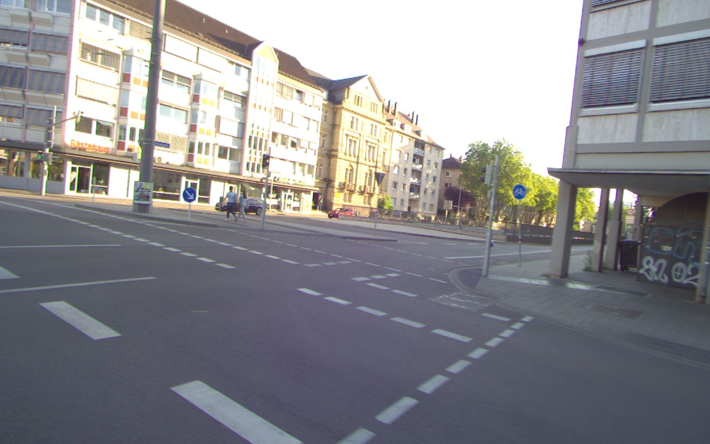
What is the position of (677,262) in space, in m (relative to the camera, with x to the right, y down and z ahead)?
(10.54, 1.27, 13.17)

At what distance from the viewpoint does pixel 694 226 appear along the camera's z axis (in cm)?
1293

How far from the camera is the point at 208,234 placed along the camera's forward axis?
1474 centimetres

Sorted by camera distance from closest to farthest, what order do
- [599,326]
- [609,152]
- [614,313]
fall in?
[599,326]
[614,313]
[609,152]

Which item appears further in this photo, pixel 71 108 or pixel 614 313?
pixel 71 108

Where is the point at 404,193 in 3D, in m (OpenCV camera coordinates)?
(9.60, -5.26, 78.43)

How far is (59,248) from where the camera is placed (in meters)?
8.62

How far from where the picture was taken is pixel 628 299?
10110 millimetres

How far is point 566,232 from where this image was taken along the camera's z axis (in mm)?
12580

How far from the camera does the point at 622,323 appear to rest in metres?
7.68

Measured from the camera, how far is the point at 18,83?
34409 mm

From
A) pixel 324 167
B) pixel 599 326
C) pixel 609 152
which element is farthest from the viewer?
pixel 324 167

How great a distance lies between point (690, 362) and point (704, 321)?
3.60 m

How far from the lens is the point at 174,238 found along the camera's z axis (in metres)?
12.3

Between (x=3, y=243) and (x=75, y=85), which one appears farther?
(x=75, y=85)

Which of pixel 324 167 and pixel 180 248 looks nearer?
pixel 180 248

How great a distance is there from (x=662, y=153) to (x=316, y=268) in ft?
32.4

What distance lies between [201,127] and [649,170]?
41.4m

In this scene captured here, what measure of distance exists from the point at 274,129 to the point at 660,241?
1745 inches

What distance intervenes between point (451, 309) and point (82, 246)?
8176 millimetres

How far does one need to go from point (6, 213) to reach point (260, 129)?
121 feet

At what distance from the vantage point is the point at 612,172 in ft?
33.2

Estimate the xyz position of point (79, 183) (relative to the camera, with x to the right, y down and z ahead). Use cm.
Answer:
(-2696, -368, 4062)
